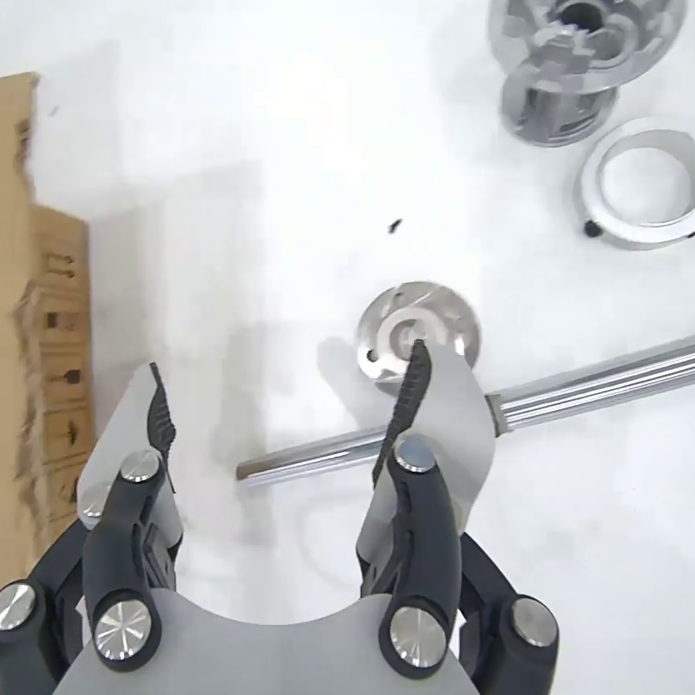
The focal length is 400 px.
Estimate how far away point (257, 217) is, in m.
0.237
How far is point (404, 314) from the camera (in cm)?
20.0
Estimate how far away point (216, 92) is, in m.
0.248
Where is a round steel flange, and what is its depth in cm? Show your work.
Pixel: (409, 312)
Edges: (356, 351), (473, 313)
Apparent span = sqrt((473 - 356)^2 + (351 - 313)^2) = 123 px
Actual span: about 5.9 cm
Depth = focal length * actual span / apparent span = 400 * 5.9 / 123 = 19.2 cm
